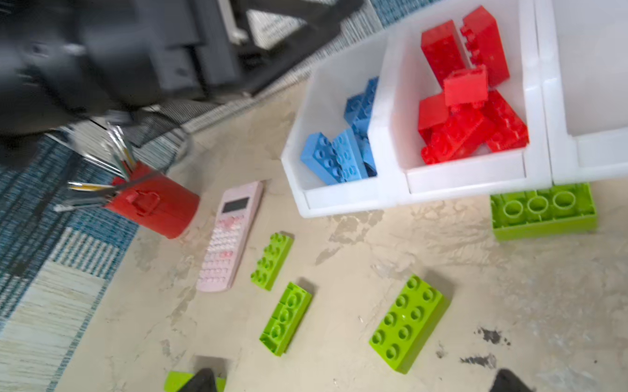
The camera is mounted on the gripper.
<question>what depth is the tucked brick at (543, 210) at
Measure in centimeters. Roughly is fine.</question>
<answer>20 cm</answer>
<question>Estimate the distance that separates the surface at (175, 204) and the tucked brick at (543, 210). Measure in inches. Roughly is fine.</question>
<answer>22 in</answer>
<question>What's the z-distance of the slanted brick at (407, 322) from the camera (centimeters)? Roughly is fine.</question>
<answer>23 cm</answer>
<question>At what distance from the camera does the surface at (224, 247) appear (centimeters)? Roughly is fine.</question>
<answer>46 cm</answer>
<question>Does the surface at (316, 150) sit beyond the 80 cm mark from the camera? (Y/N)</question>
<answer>N</answer>
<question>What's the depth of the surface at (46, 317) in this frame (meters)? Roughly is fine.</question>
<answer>0.69 m</answer>
